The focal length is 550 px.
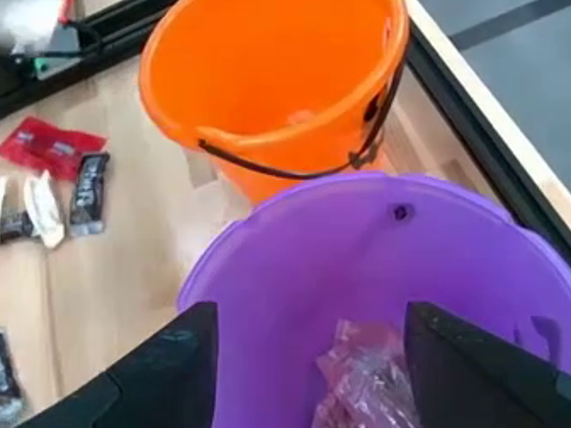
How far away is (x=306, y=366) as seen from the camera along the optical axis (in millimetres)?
344

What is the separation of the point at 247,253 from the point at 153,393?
215mm

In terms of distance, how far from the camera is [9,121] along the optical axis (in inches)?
23.18

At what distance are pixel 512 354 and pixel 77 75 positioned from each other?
0.593 metres

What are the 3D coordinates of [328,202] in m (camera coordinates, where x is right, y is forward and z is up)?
(0.021, 0.280, 0.005)

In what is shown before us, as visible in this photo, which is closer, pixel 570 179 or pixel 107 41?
pixel 107 41

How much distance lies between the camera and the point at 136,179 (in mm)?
493

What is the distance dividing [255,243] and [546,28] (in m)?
1.581

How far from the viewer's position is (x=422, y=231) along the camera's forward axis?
0.931 ft

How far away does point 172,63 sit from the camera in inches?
14.85

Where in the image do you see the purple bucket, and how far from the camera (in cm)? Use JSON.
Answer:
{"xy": [293, 275], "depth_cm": 31.2}

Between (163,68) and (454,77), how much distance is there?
22.2 centimetres

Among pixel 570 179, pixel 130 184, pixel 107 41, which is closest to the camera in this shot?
pixel 130 184

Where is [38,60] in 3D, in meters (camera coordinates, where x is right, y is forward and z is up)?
(-0.265, 0.590, 0.164)

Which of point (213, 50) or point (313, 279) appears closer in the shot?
point (313, 279)

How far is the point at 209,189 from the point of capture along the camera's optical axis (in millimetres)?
465

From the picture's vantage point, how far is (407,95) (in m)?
0.463

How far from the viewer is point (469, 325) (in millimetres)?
95
